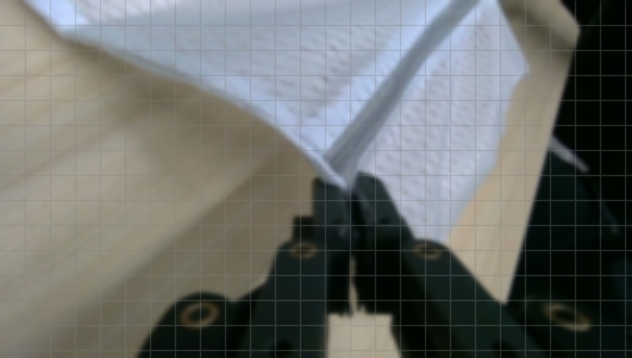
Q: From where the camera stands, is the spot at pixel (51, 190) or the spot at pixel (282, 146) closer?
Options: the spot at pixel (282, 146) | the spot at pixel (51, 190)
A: the spot at pixel (51, 190)
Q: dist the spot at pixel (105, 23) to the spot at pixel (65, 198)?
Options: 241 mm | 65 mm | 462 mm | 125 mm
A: 65 mm
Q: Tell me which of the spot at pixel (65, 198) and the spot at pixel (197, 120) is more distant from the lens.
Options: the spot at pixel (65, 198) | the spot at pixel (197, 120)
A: the spot at pixel (197, 120)
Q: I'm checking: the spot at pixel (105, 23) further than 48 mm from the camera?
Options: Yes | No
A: Yes
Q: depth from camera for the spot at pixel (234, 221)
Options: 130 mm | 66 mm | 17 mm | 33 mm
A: 130 mm
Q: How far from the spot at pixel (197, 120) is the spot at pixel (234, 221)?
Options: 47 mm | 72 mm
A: 47 mm
